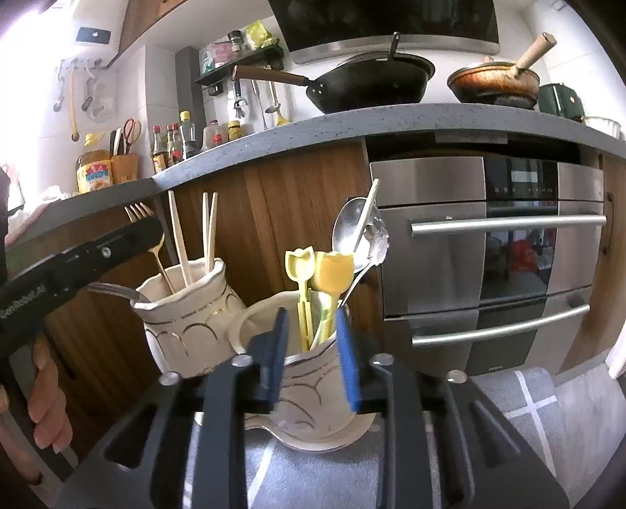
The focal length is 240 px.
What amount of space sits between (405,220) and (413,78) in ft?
1.29

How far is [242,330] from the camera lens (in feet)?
0.50

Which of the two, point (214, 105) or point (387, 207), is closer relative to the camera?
point (387, 207)

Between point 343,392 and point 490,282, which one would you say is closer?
point 343,392

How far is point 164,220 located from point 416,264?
1.820 ft

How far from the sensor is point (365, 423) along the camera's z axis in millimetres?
154

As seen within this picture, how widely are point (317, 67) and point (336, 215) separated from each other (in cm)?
78.7

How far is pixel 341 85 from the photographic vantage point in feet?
1.51

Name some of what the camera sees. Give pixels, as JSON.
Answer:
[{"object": "grey mat", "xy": [548, 411]}, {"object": "gold fork", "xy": [158, 258]}]

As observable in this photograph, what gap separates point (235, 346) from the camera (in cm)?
13.6

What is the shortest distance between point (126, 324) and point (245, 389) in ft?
1.57

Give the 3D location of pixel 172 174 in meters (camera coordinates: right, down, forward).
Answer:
(-0.284, -0.171, 0.419)

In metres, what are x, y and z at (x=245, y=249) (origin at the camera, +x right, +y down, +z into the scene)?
(-0.129, -0.014, 0.470)

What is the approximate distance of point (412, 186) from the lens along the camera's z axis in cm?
34.9

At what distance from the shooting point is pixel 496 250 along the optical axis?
340 millimetres

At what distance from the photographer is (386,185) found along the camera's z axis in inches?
14.16

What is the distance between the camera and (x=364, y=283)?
1.401 feet

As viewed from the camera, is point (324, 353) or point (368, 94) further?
point (368, 94)
